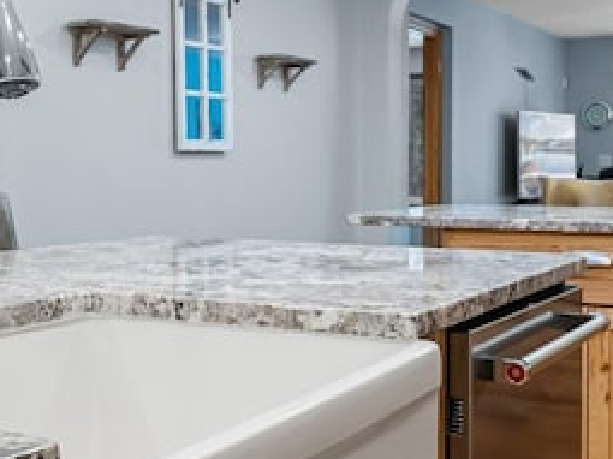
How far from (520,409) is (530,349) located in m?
0.09

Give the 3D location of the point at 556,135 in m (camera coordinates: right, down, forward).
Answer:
(2.19, -0.83, 9.28)

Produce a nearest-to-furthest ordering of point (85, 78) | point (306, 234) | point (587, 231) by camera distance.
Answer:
point (587, 231) → point (85, 78) → point (306, 234)

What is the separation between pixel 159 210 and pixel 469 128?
12.8 ft

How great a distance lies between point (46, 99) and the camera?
11.4 feet

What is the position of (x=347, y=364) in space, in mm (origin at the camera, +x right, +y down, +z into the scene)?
(42, 142, 1128)

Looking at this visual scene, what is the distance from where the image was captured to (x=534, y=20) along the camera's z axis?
29.3 feet

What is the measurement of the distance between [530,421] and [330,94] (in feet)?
13.3

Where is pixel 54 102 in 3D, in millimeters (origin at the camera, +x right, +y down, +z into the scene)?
(-863, -436, 3505)

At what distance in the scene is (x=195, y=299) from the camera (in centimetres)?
122

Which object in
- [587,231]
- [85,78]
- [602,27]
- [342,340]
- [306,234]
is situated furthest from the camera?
[602,27]

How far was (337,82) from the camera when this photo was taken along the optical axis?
5509 mm

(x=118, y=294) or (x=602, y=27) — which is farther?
(x=602, y=27)

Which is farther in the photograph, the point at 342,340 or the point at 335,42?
the point at 335,42

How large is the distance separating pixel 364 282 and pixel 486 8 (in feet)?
22.7

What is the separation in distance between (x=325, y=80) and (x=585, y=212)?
7.70ft

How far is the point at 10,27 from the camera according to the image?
3.10ft

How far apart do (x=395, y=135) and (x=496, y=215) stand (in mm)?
2485

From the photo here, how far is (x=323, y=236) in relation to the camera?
5.38m

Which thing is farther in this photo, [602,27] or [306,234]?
[602,27]

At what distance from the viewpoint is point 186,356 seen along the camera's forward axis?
1231mm

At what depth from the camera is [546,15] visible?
8729mm

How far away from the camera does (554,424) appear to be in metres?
1.58
